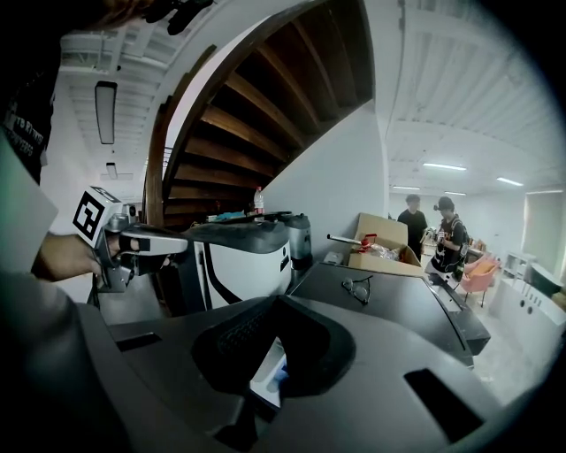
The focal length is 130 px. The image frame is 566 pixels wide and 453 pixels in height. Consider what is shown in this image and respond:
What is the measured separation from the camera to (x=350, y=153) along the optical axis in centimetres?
134.9

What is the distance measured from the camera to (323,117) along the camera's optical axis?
1.265 m

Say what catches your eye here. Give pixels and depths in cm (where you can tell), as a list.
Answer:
- drawer (270,376)
- open cardboard box (381,247): 86.9 cm

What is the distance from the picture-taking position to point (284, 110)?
1009 mm

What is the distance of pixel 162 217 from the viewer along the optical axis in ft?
3.440

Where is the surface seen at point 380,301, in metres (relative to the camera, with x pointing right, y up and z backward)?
(0.358, -0.261, -0.379)

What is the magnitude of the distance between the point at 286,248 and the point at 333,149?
138.3 centimetres

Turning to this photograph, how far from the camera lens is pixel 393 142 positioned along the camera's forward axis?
202.8cm

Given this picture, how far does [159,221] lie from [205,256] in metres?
0.954

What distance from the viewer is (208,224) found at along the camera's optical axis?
0.704m

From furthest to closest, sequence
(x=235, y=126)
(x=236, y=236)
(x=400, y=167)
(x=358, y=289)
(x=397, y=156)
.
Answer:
(x=400, y=167), (x=397, y=156), (x=235, y=126), (x=236, y=236), (x=358, y=289)

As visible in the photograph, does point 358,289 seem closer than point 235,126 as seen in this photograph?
Yes

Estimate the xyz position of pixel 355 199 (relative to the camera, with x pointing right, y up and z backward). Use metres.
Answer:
(0.884, 0.346, -1.436)

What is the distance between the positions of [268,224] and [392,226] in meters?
1.392

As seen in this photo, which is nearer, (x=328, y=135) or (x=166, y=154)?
(x=166, y=154)

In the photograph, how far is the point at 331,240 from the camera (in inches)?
64.52

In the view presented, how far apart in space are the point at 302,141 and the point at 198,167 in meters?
1.228

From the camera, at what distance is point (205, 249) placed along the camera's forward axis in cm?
57.6
